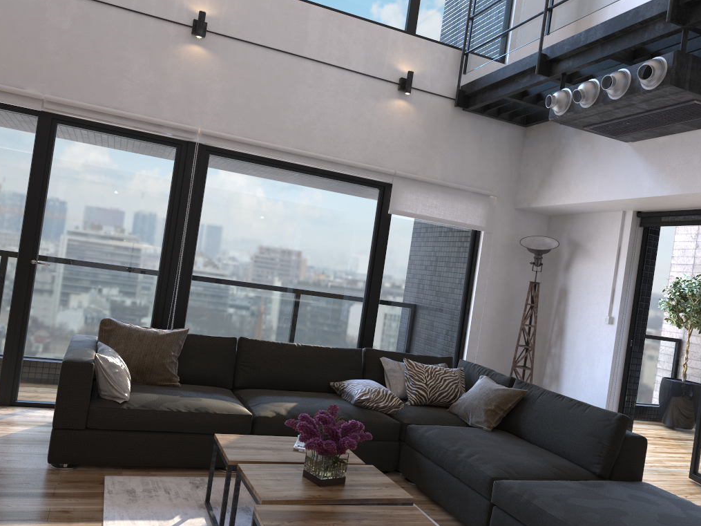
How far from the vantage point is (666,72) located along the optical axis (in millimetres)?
3316

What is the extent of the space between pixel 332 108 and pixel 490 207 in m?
1.68

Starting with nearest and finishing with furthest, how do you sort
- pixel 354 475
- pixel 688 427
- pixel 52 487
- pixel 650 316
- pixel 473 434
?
pixel 354 475, pixel 52 487, pixel 473 434, pixel 688 427, pixel 650 316

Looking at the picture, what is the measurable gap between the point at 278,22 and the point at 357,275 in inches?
82.5

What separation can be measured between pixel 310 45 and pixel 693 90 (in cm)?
277

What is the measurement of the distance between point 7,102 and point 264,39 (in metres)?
1.86

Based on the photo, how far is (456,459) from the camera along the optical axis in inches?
130

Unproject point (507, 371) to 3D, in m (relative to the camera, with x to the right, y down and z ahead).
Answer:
(1.45, 1.00, 5.64)

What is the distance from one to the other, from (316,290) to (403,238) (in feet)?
2.96

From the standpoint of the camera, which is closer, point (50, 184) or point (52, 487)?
point (52, 487)

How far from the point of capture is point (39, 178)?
4.24m

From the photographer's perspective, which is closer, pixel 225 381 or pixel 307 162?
pixel 225 381

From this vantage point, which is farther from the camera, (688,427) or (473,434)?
(688,427)

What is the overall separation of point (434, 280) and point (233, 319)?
5.93 feet

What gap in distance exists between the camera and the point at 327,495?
2387 mm

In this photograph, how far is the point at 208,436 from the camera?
11.3 feet

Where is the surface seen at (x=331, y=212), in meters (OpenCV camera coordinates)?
(-0.16, -0.42, 5.06)

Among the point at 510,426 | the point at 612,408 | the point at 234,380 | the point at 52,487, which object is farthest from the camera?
the point at 612,408

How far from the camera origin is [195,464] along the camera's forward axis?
135 inches

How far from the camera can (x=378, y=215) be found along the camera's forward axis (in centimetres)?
519

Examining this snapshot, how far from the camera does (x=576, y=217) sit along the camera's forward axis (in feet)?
17.8

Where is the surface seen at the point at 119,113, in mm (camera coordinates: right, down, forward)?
(-1625, -1051, 4329)

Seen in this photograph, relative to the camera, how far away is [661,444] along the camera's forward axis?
6.30 metres
